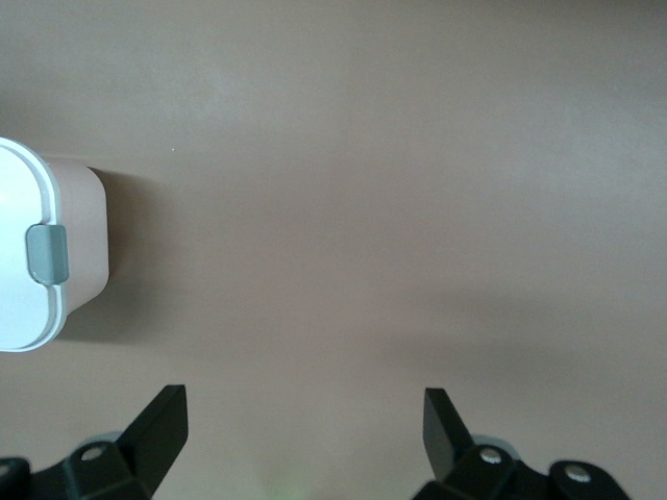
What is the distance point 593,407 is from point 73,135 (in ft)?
2.795

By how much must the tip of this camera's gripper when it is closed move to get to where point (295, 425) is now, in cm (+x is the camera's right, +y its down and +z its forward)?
(-5.3, 21.2, 46.3)

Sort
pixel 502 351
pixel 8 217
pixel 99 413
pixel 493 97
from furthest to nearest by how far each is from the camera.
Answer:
pixel 99 413 → pixel 502 351 → pixel 493 97 → pixel 8 217

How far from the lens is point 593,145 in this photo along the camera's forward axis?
1.753ft

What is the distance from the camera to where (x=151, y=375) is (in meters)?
0.617

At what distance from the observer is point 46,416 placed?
2.086ft

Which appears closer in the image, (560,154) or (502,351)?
(560,154)

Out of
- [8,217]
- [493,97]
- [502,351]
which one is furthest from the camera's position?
[502,351]

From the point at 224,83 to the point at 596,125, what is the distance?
1.627 ft

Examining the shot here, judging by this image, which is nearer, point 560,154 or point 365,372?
point 560,154

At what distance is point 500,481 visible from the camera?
0.313ft

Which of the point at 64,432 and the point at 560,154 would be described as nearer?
the point at 560,154

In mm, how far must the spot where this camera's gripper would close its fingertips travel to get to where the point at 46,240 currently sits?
395

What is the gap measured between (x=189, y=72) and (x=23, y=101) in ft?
0.763

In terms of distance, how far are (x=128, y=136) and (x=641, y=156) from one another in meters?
0.694

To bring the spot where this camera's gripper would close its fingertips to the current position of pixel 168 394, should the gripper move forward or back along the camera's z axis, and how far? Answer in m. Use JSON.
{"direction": "back", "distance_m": 0.025}

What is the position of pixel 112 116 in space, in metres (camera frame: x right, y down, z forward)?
(-0.304, -0.184, 0.543)

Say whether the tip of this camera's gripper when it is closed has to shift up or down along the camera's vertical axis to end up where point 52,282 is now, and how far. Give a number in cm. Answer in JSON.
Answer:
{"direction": "up", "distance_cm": 2.6}

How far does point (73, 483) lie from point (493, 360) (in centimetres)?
59.1

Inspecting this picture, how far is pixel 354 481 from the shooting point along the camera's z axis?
643 millimetres

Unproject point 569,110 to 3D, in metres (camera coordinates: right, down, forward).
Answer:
(0.308, -0.186, 0.527)

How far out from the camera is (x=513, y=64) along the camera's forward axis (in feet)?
1.699

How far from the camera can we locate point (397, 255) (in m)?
0.570

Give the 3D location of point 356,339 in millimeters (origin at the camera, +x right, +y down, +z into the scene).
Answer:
(31, 129, 596)

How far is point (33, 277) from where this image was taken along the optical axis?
0.428 metres

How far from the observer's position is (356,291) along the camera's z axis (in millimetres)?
582

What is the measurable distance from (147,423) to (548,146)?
571mm
